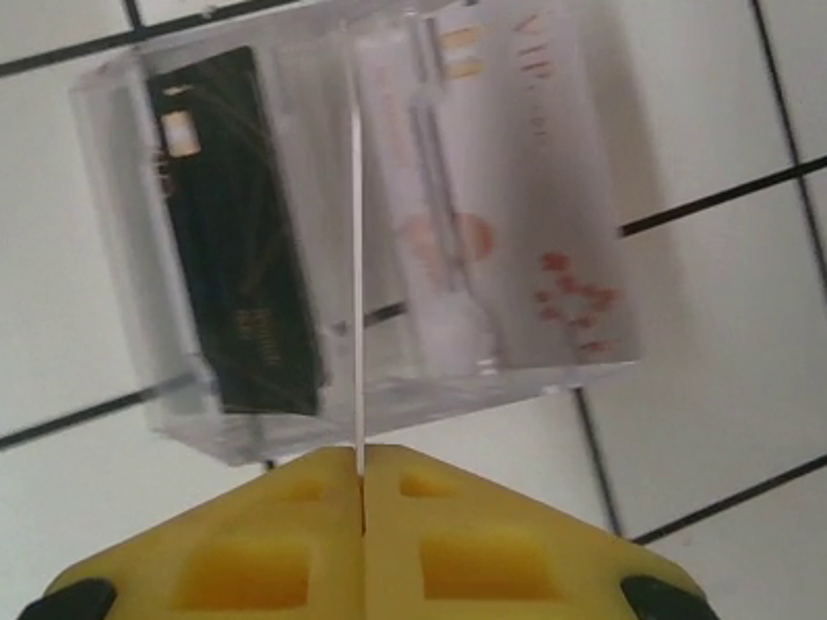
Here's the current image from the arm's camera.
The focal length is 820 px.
Of the pale card @ (532, 201) or the dark card @ (230, 234), which would a left-moving sweep hit last?
Options: the dark card | the pale card
the dark card
Which way in the image should the pale card @ (532, 201) be dragged so it ends up nearer the dark card @ (230, 234), right or left?
Options: left | right
left
